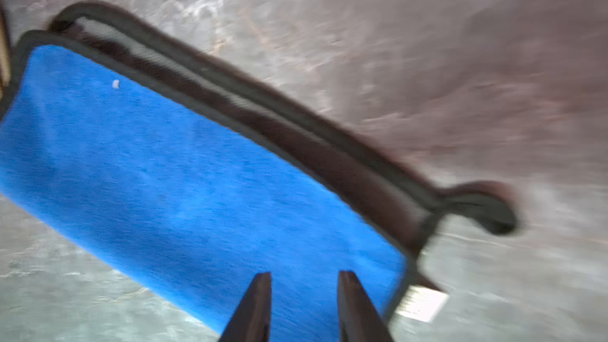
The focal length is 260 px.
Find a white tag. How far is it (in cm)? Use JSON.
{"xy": [422, 304], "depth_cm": 16.3}
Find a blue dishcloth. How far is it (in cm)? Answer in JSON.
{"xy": [182, 168], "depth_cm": 17.0}
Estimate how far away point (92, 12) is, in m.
0.18
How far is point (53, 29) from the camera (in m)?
0.19
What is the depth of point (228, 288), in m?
0.17
